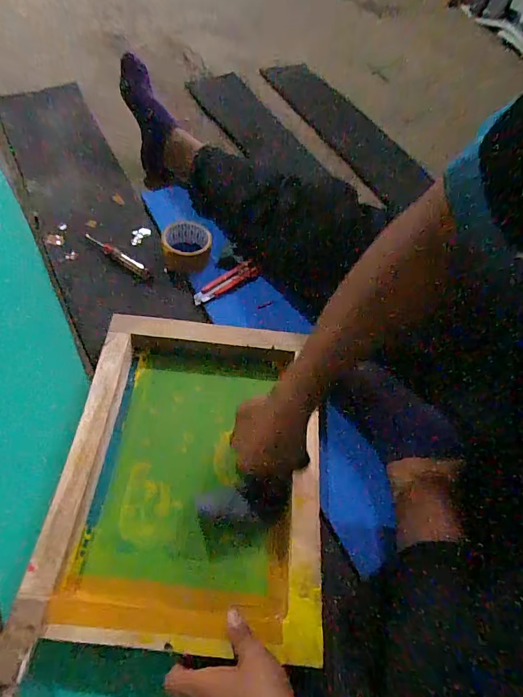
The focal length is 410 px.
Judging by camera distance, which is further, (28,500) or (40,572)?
(28,500)

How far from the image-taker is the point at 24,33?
0.443 meters

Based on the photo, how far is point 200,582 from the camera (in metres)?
0.462

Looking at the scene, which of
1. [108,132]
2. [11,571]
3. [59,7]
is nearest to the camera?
[59,7]

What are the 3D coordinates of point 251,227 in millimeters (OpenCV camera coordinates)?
(-18, -203, 694)

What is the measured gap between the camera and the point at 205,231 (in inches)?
27.87

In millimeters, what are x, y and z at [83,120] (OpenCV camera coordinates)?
(-244, -310, 558)

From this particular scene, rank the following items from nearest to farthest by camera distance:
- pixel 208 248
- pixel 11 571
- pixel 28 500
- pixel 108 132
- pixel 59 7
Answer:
pixel 59 7
pixel 11 571
pixel 28 500
pixel 108 132
pixel 208 248

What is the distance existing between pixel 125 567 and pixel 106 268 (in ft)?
1.621

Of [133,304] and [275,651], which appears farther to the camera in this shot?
[133,304]

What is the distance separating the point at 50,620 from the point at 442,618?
1.294ft

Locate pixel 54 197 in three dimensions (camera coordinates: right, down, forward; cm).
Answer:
(-34.1, -24.8, 66.7)

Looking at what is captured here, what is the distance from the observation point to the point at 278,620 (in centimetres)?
43.1

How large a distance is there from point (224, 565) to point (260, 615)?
0.212 feet

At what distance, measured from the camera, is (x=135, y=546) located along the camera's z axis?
0.481 meters

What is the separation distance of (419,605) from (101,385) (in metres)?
0.470

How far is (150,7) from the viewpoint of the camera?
373 mm

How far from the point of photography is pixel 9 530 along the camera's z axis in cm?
49.3

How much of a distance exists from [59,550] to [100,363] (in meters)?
0.243

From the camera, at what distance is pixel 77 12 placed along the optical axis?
405mm

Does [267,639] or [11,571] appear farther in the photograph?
[11,571]

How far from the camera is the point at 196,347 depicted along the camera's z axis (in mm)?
619

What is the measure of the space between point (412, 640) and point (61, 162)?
0.760 metres
